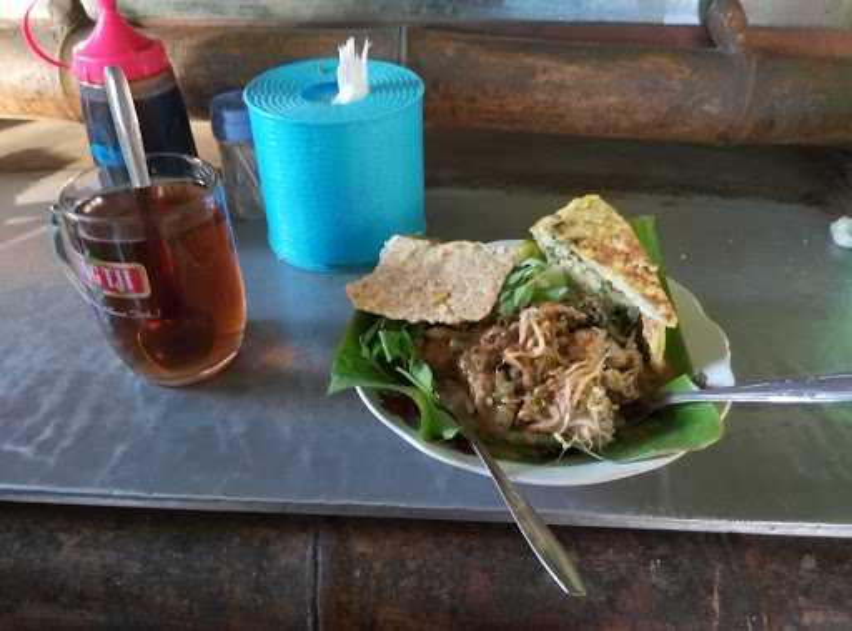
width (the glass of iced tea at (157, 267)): 9.0 cm
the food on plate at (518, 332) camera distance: 64.9 cm
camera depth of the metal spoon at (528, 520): 56.8 cm
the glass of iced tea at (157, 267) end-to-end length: 12.8 cm
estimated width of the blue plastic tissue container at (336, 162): 13.4 cm
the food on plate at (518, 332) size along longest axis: 18.0 cm
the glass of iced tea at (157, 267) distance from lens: 63.2 cm
